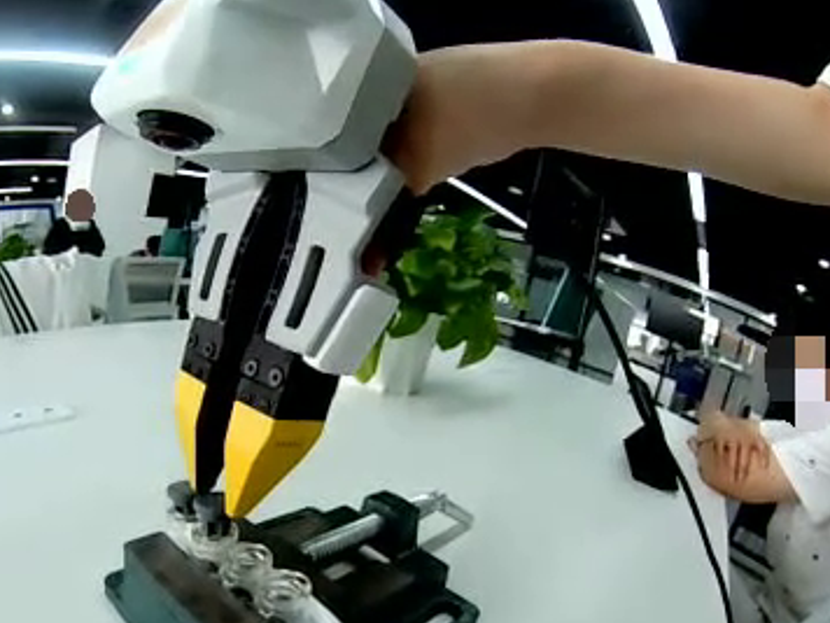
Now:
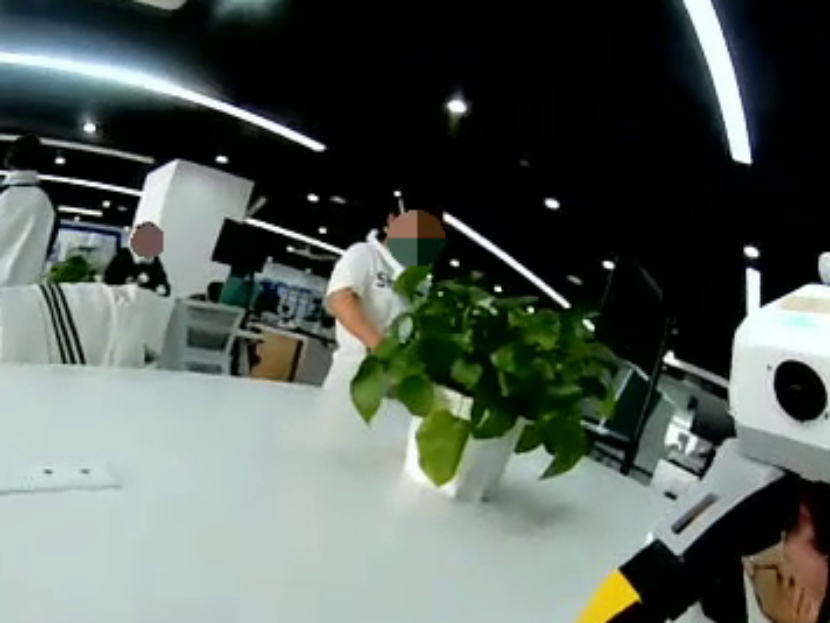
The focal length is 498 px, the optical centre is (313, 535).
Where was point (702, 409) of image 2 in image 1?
[657, 307]
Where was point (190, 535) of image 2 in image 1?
[139, 442]
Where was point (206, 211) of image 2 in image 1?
[135, 169]
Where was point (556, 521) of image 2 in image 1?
[488, 407]
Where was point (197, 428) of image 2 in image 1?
[142, 365]
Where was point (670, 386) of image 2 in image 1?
[625, 288]
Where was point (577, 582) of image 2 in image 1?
[496, 450]
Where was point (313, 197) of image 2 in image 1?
hidden
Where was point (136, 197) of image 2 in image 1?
[64, 167]
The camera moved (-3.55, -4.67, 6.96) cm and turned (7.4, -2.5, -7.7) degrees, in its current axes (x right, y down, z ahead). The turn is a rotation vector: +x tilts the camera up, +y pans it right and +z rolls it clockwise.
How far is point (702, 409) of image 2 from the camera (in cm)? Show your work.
Same point in image 1: (657, 307)
Lens distortion: too large to triangulate
Depth ≈ 358.9 cm
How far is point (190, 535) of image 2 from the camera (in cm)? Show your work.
Same point in image 1: (139, 442)
Lens distortion: too large to triangulate
Depth ≈ 36.0 cm
